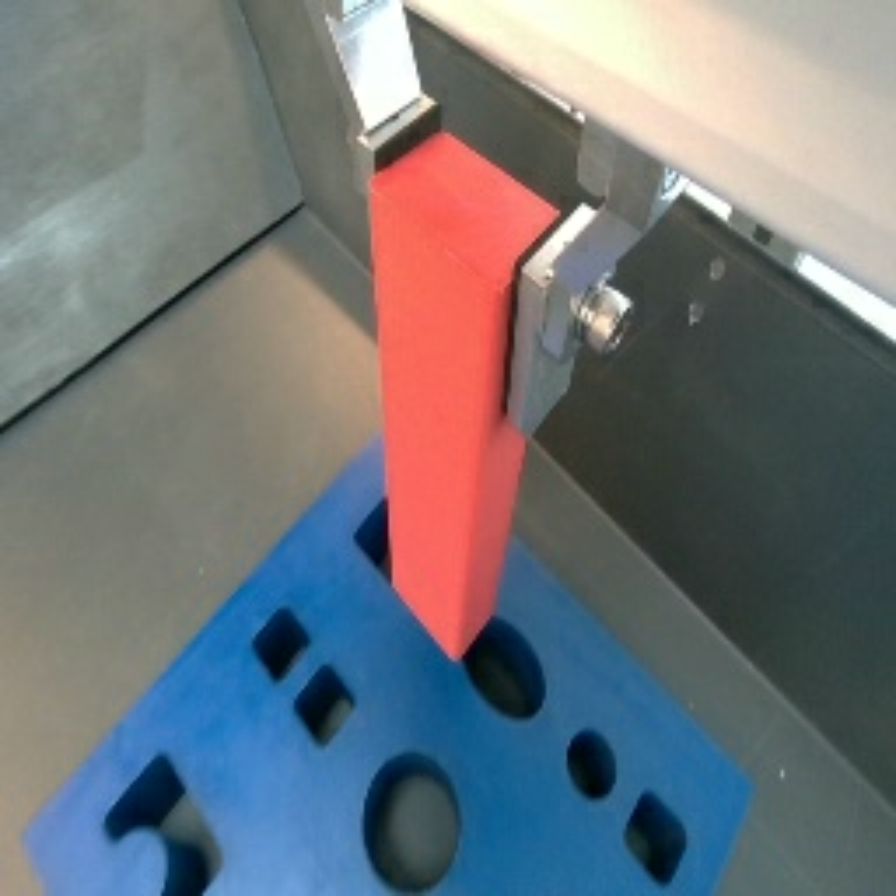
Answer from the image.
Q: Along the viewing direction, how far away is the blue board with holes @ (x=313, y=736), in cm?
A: Approximately 28.8 centimetres
